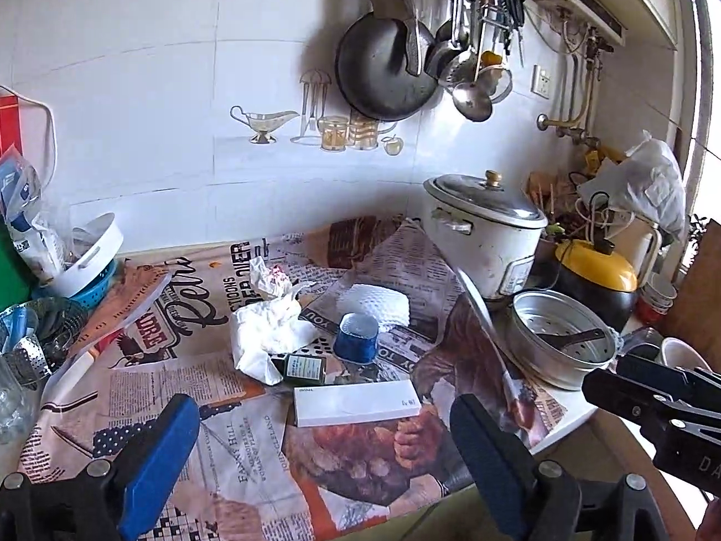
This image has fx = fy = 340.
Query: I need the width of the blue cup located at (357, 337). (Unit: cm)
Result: I'd estimate 6.0 cm.
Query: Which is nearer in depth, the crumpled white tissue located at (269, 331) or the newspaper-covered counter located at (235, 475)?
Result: I'd say the newspaper-covered counter.
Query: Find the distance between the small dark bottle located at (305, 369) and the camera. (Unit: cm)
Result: That's 42.3 cm.
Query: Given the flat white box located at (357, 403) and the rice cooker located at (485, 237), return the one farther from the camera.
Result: I'd go with the rice cooker.
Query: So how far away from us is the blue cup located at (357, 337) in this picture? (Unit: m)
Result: Around 0.476 m.
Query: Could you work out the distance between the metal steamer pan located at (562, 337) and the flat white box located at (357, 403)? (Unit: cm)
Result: About 41.8 cm.
